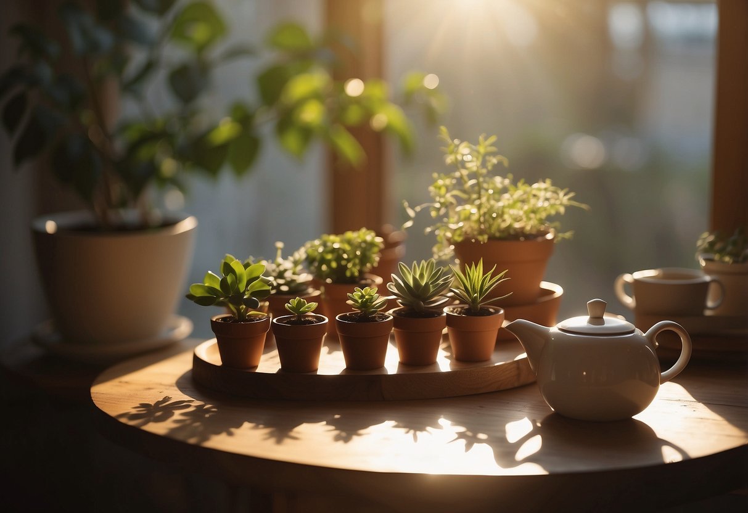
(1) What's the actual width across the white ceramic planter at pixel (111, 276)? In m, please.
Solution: For the white ceramic planter at pixel (111, 276), the width is 0.21 meters.
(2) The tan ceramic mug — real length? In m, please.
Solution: The longest visible dimension of the tan ceramic mug is 0.15 meters.
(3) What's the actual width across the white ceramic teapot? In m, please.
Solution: The real-world width of the white ceramic teapot is close to 0.17 meters.
